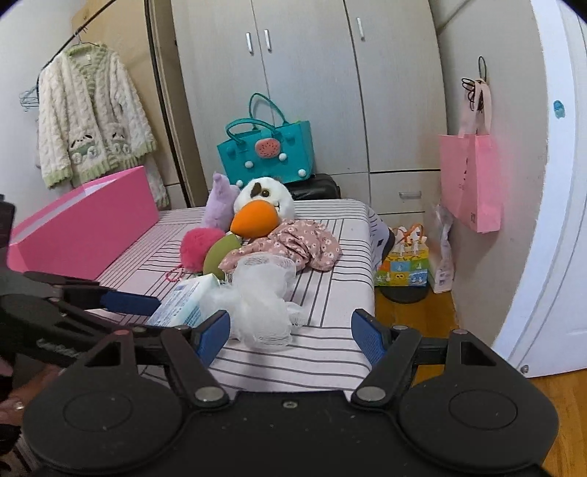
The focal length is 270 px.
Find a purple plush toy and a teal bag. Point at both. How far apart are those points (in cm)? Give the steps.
Purple plush toy: at (219, 214), depth ≈ 33.0 cm
Teal bag: at (280, 153), depth ≈ 88.3 cm
Offset in the image plane ≈ 29.8 cm
Depth offset = 88.3 - 33.0 = 55.3 cm
Distance = √(offset in the image plane² + depth offset²) = √(29.8² + 55.3²) = 62.8 cm
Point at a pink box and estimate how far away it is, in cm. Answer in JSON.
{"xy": [84, 230], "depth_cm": 30.0}
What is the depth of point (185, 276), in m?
0.297
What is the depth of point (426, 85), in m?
0.814
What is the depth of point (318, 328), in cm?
20.4
